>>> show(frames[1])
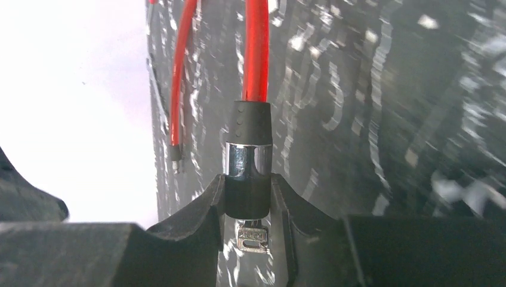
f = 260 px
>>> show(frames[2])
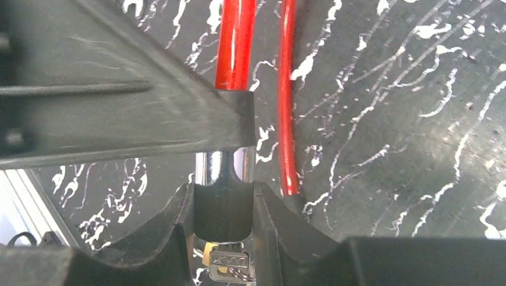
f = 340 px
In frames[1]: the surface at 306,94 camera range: 7.0 inches
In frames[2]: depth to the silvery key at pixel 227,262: 5.4 inches
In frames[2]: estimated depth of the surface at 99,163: 17.7 inches
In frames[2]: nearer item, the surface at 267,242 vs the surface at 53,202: the surface at 267,242
